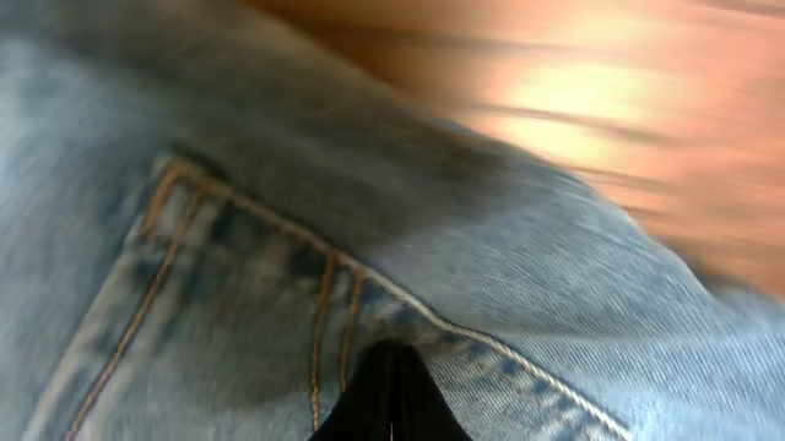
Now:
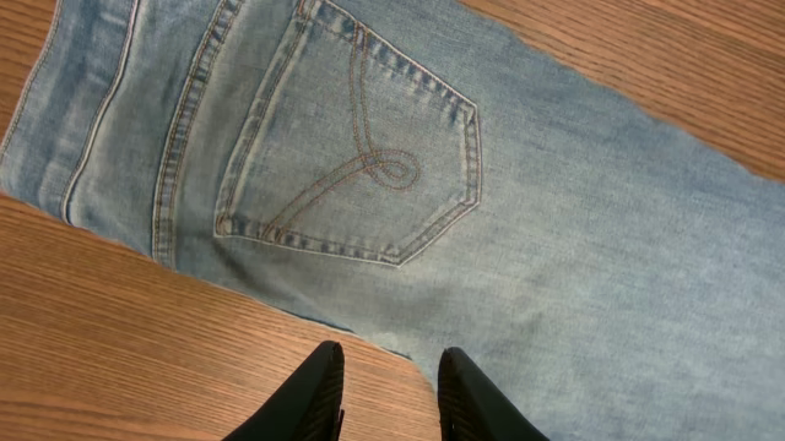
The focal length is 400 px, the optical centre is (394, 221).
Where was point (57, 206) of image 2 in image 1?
out of view
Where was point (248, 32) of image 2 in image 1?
out of view
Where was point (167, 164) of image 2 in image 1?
out of view
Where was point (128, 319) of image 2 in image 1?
out of view
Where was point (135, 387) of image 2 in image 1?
out of view
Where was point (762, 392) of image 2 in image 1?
out of view
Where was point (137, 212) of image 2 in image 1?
out of view
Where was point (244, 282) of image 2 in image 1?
out of view
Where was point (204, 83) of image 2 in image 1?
out of view
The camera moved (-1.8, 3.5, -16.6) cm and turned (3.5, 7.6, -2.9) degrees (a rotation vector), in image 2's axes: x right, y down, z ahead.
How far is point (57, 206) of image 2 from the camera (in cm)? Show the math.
Same point in image 1: out of view, so can't triangulate
Depth ≈ 25.3 cm
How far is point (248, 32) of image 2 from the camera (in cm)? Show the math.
Same point in image 1: out of view, so can't triangulate
Depth ≈ 23.4 cm
